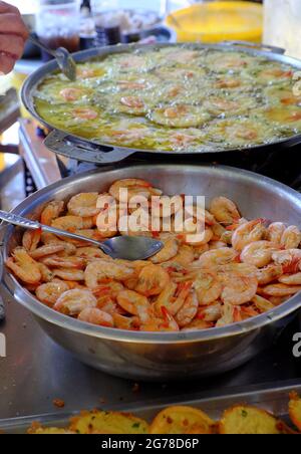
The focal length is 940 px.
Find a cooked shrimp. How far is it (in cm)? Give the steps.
Pixel: (132, 189)
Opposite edges: (109, 188), (161, 191)
Size in pixels = sqrt((161 - 109)**2 + (191 - 188)**2) = 52 px
Real size ~ 6.4 cm
Distance = focal length * real size / size in pixels = 940 * 6.4 / 52 = 115.7 cm
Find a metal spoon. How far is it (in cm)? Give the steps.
Pixel: (59, 58)
Opposite edges: (31, 34), (75, 73)
Size in pixels = sqrt((75 - 31)**2 + (73 - 34)**2) = 59 px
Real size ~ 9.2 cm
Distance = focal length * real size / size in pixels = 940 * 9.2 / 59 = 146.6 cm
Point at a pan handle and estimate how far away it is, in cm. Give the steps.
Pixel: (84, 149)
Opposite edges: (44, 141), (132, 154)
Size in pixels = sqrt((132 - 44)**2 + (154 - 141)**2) = 89 px
Real size ~ 11.2 cm
Distance = focal length * real size / size in pixels = 940 * 11.2 / 89 = 118.3 cm
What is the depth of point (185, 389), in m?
1.00
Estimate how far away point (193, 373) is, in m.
0.97
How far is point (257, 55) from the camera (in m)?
1.54
